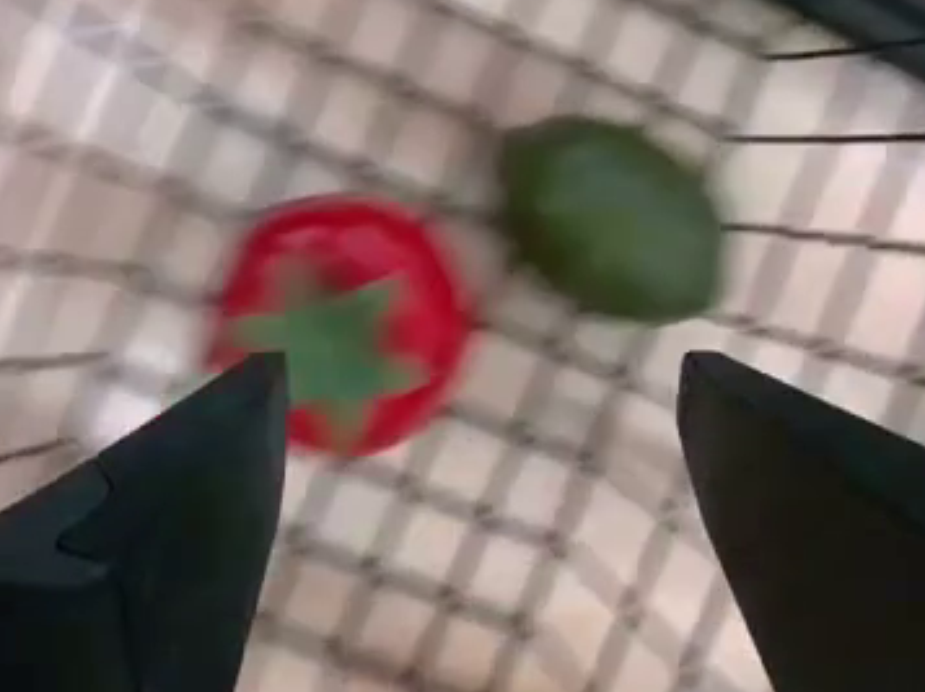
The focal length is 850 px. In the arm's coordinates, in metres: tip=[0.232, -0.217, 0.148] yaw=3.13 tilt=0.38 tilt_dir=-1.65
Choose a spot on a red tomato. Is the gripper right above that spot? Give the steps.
Red tomato: at (340, 322)
Going straight down, the gripper lands at: (457, 339)
Error right in the picture ≈ -0.027 m
Error up in the picture ≈ 0.005 m
Picture right, in the arm's axes = (cos(yaw), sin(yaw)) = (cos(3.13), sin(3.13)) = (-1.000, 0.012)
Picture up, in the arm's axes = (-sin(yaw), cos(yaw)) = (-0.012, -1.000)
Move = error right · picture right + error up · picture up = -0.027 · (-1.000, 0.012) + 0.005 · (-0.012, -1.000) = (0.027, -0.005) m
Target = tip + move = (0.232, -0.217) + (0.027, -0.005) = (0.259, -0.222) m
Length of the move = √(0.027² + (-0.005)²) = 0.027 m
Lined up (within 0.02 m)? 0.027 ≥ 0.02, so no
